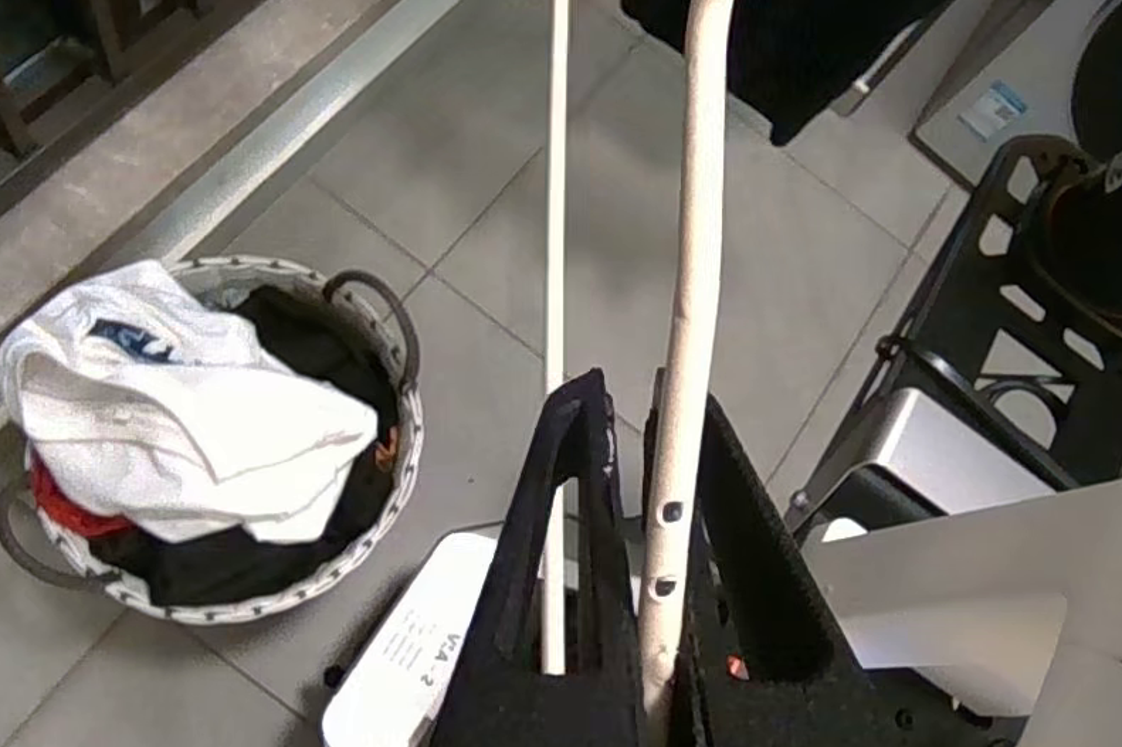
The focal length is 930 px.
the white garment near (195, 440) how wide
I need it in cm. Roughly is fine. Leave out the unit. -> 20
